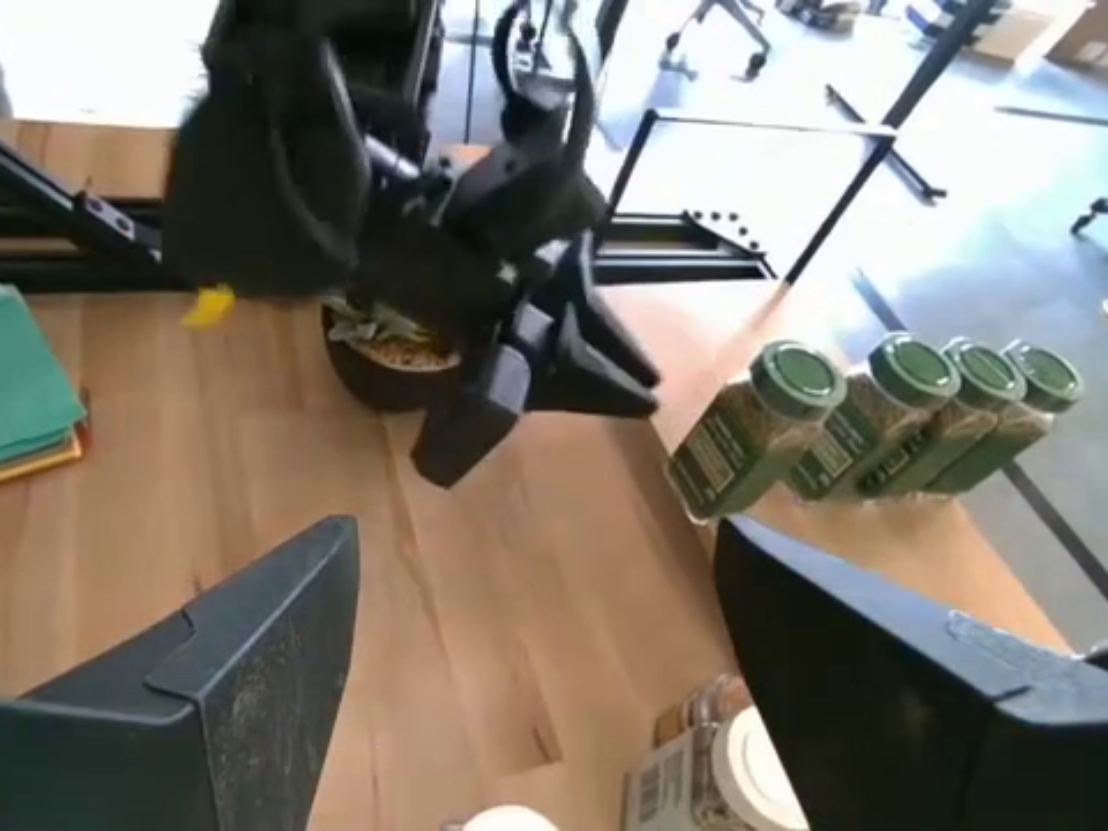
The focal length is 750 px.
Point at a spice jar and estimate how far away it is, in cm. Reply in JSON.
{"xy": [1053, 384], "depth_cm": 39.8}
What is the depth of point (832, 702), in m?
0.08
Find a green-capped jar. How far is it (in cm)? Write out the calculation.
Position in the image: (906, 379)
Opposite edges: (795, 491), (936, 350)
Size in the image = √((936 − 795)² + (491 − 350)²) = 199 px
Physical size ≈ 10.3 cm
Distance = focal length × physical size / size in the image = 750 × 10.3 / 199 = 38.8 cm
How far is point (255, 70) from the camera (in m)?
0.21
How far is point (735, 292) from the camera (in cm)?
58.0
